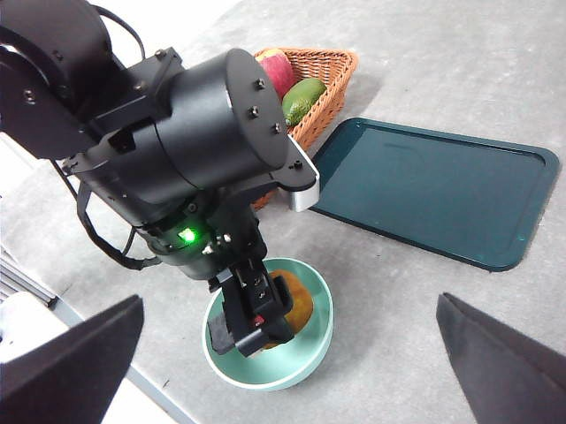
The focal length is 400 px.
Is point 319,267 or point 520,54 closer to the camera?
point 319,267

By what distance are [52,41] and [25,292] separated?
0.477 m

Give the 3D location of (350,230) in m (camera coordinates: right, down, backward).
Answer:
(0.068, 0.023, -0.446)

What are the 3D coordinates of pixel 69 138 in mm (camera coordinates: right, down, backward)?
(-109, -36, -198)

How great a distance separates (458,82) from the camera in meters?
0.551

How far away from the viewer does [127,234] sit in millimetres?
552

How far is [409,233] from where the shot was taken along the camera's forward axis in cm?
41.5

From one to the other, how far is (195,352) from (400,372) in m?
0.202

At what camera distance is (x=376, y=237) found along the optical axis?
1.414 ft

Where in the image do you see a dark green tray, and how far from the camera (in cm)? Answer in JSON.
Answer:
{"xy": [432, 191], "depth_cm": 44.2}

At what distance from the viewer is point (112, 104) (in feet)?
0.634

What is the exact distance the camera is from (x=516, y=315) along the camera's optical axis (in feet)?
1.115

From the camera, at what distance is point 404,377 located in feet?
1.098

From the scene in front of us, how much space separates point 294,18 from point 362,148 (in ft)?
1.496

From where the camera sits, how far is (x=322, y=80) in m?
0.602

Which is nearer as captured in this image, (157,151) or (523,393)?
(523,393)

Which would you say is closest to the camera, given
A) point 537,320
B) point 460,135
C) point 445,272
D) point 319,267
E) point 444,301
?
point 444,301

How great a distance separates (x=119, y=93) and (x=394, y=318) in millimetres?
294
